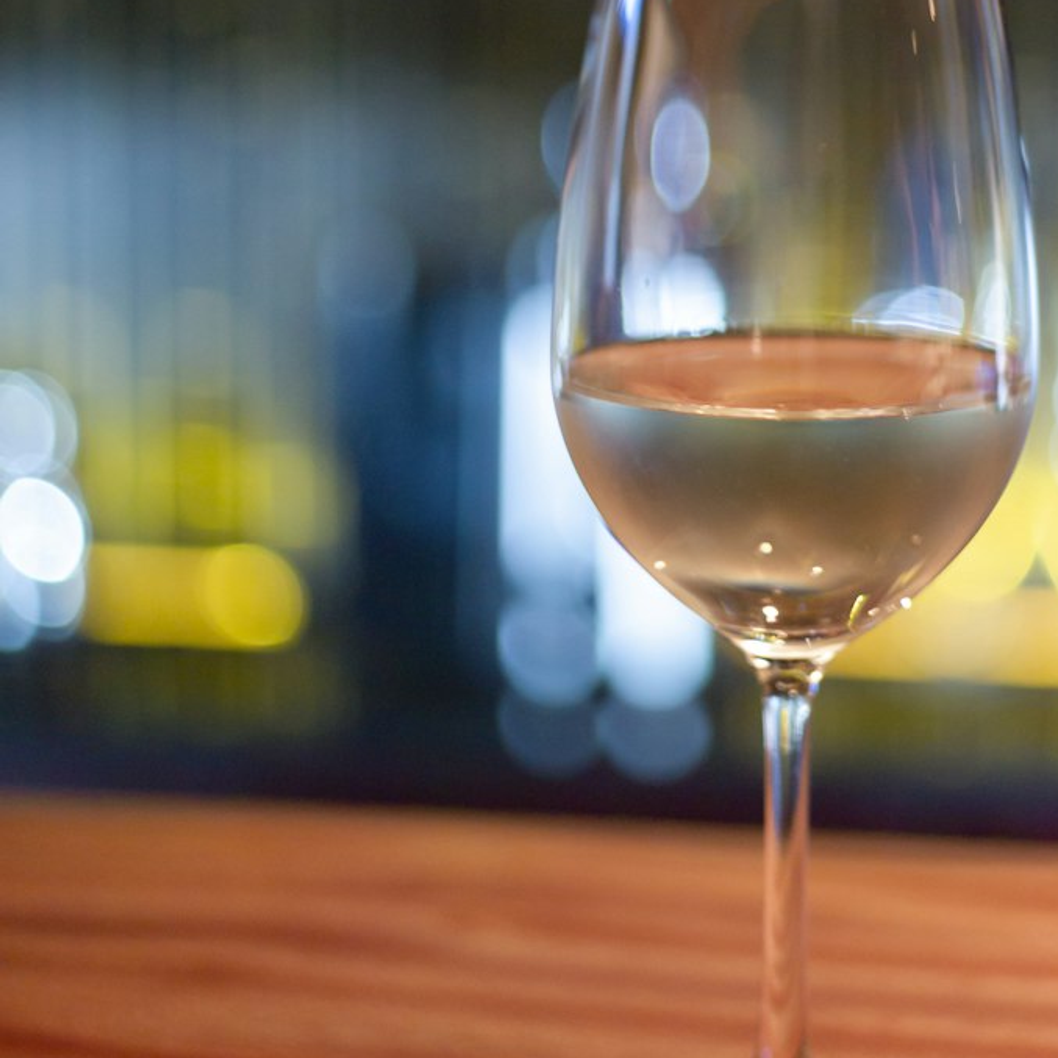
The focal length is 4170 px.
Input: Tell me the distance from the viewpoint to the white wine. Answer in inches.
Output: The depth is 26.7 inches.
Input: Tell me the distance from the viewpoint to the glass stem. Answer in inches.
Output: The depth is 26.6 inches.
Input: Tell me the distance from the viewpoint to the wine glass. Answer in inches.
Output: The depth is 26.7 inches.
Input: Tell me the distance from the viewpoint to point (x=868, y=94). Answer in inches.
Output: The depth is 27.0 inches.
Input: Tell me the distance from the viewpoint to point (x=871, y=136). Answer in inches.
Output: The depth is 26.9 inches.
